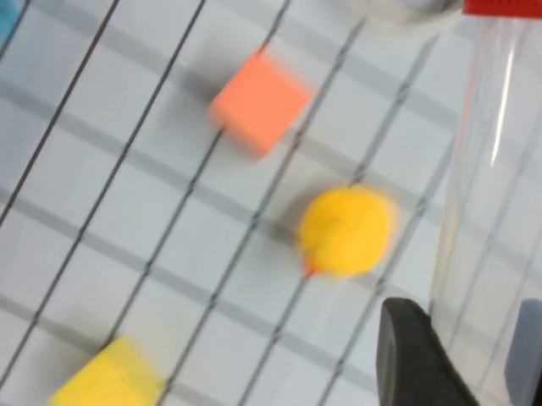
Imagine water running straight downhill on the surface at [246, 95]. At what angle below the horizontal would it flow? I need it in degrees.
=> 6 deg.
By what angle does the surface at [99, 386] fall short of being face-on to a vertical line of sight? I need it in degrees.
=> 3 deg.
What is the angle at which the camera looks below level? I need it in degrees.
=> 86 deg.
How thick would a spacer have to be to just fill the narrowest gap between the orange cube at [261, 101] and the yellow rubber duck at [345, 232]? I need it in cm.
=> 3.7 cm.
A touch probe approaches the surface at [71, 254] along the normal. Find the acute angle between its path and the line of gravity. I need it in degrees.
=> 0 deg.
